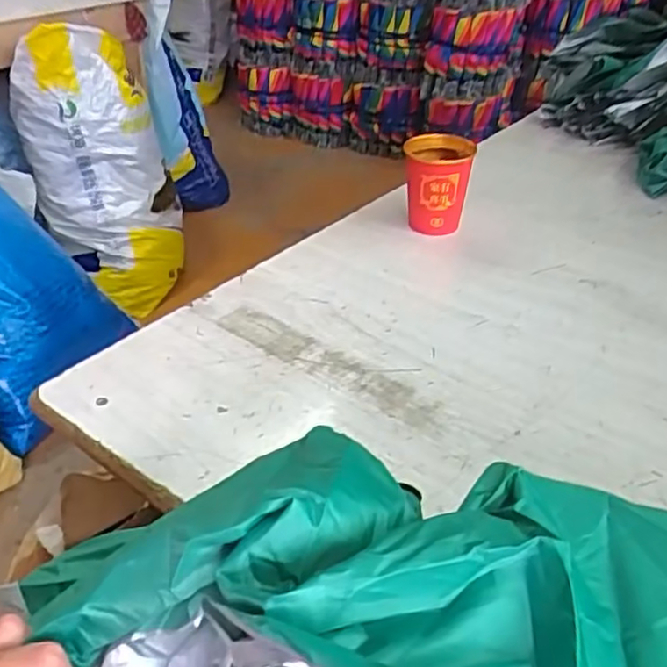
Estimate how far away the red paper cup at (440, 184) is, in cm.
70.8
